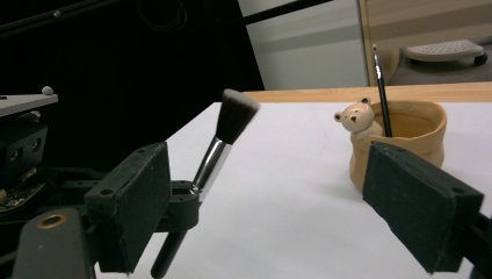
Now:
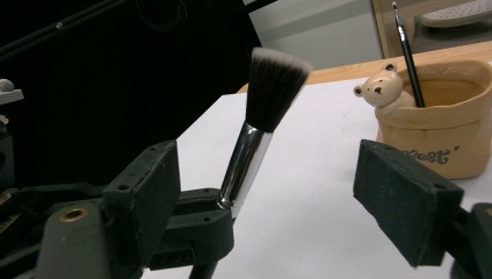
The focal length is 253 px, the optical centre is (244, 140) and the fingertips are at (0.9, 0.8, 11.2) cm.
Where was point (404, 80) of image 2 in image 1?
[376, 112]
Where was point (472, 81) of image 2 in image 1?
[430, 120]
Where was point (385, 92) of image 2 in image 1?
[359, 121]
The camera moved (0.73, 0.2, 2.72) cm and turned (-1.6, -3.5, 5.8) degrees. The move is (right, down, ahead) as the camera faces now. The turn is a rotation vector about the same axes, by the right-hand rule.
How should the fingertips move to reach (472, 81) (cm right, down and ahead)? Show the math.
In image 1: (430, 120)
Lens distortion: small
Corrected for the turn = (430, 120) rotated by (1.6, 3.5, -5.8) degrees = (452, 91)
Shift in x = 452 − 472 = -20 px
Pixels from centre = 452 − 244 = 208 px
Depth = (focal length × move right − pixels from centre × move ahead) / shift = (253 × 0.73 − 208 × 2.72) / (-20) = (184.69 − 565.76) / (-20) = -381.07 / (-20) = 19.1 cm
Right of the camera ≈ 17.4 cm
Down from the camera ≈ -4.4 cm
From the fingertips = (right, down, depth) − fingertips = (17.4, -4.4, 19.1) − (0.9, 0.8, 11.2) = (16.5, -5.2, 7.9) cm
Between the fingers? no
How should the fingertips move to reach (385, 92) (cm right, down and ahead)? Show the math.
In image 1: (359, 121)
Lens distortion: small
Corrected for the turn = (359, 121) rotated by (1.6, 3.5, -5.8) degrees = (376, 100)
Shift in x = 376 − 385 = -9 px, too small to triangulate
Depth by eye ≈ 18.2 cm
Right of the camera = (x − centre x) × depth / focal length = (385 − 244) × 18.2 / 253 = 10.1 cm
Down from the camera = (y − centre y) × depth / focal length = (92 − 140) × 18.2 / 253 = -3.5 cm
From the fingertips = (right, down, depth) − fingertips = (10.1, -3.5, 18.2) − (0.9, 0.8, 11.2) = (9.2, -4.3, 7.0) cm
Between the fingers? no
